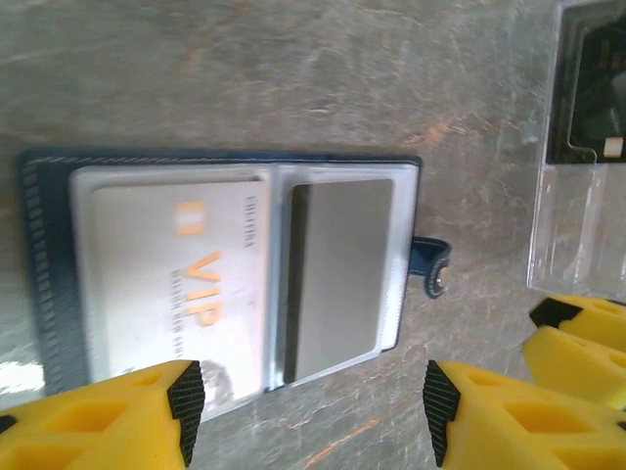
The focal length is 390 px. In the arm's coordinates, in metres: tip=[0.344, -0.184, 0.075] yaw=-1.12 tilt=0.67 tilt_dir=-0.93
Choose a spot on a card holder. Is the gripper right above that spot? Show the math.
Card holder: at (261, 264)
Where the gripper would land: (219, 297)
Gap right in the image: about 0.017 m
Gap up in the image: about 0.007 m
Image right, in the arm's axes = (cos(yaw), sin(yaw)) = (cos(-1.12), sin(-1.12)) = (0.436, -0.900)
Image up, in the arm's axes = (-sin(yaw), cos(yaw)) = (0.900, 0.436)
Move = gap right * image right + gap up * image up = 0.017 * (0.436, -0.900) + 0.007 * (0.900, 0.436) = (0.014, -0.012) m
Target = tip + move = (0.344, -0.184) + (0.014, -0.012) = (0.358, -0.196) m
Length of the move = sqrt(0.014^2 + (-0.012)^2) = 0.018 m
Lined up (within 0.02 m)? 0.018 < 0.02, so yes
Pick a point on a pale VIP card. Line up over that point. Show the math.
Pale VIP card: at (177, 252)
Where the gripper would land: (219, 297)
Gap right in the image: about -0.012 m
Gap up in the image: about 0.020 m
Image right, in the arm's axes = (cos(yaw), sin(yaw)) = (cos(-1.12), sin(-1.12)) = (0.436, -0.900)
Image up, in the arm's axes = (-sin(yaw), cos(yaw)) = (0.900, 0.436)
Move = gap right * image right + gap up * image up = -0.012 * (0.436, -0.900) + 0.020 * (0.900, 0.436) = (0.013, 0.020) m
Target = tip + move = (0.344, -0.184) + (0.013, 0.020) = (0.357, -0.164) m
Length of the move = sqrt(0.013^2 + 0.020^2) = 0.024 m
Lined up already (within 0.02 m)? 0.024 >= 0.02, so no
